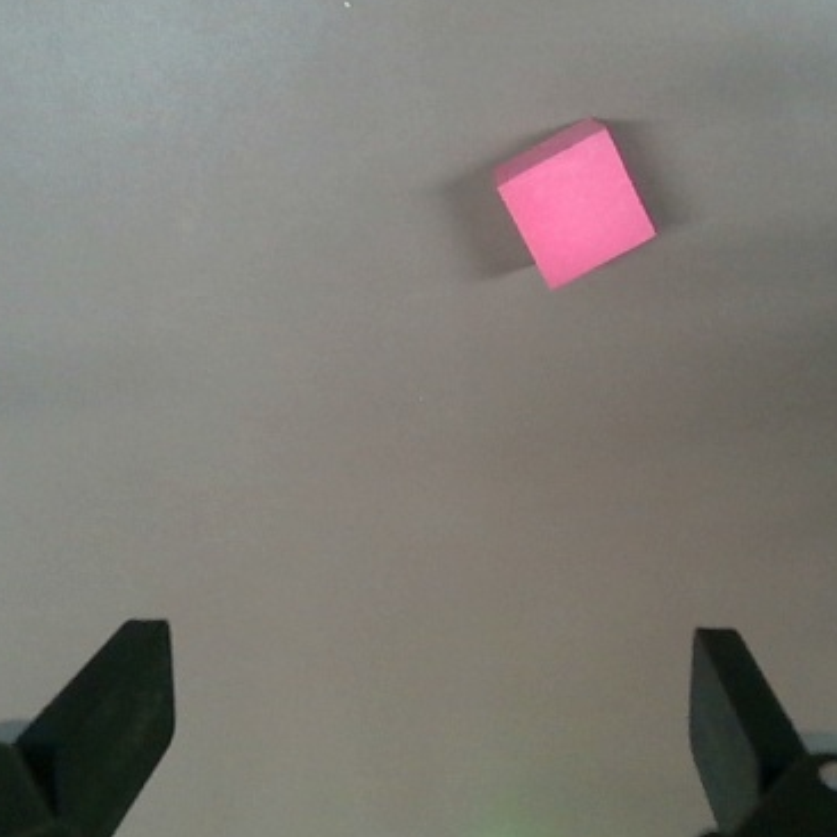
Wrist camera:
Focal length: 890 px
Is the pink foam cube left or right of the gripper, and by how much?
4.9 cm to the right

10 cm forward along the gripper axis — would that still leave it short of the pink foam cube?
yes

